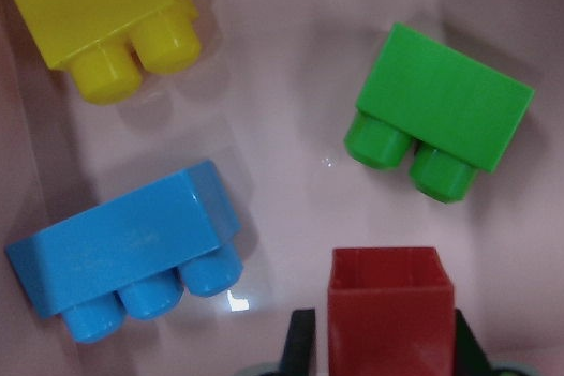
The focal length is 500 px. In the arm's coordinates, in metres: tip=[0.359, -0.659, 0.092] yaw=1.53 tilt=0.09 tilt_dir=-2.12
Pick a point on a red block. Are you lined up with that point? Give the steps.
Red block: pixel (392, 324)
Where the gripper would land: (376, 341)
Offset right in the image ≈ 0.004 m
Offset up in the image ≈ 0.017 m
Image right, in the arm's axes = (cos(yaw), sin(yaw)) = (cos(1.53), sin(1.53)) = (0.041, 0.999)
Image up, in the arm's axes = (-sin(yaw), cos(yaw)) = (-0.999, 0.041)
Move = offset right · image right + offset up · image up = 0.004 · (0.041, 0.999) + 0.017 · (-0.999, 0.041) = (-0.017, 0.005) m
Target = tip + move = (0.359, -0.659) + (-0.017, 0.005) = (0.342, -0.654) m
Length of the move = √((-0.017)² + 0.005²) = 0.018 m
Lined up (within 0.02 m)? 0.018 < 0.02, so yes
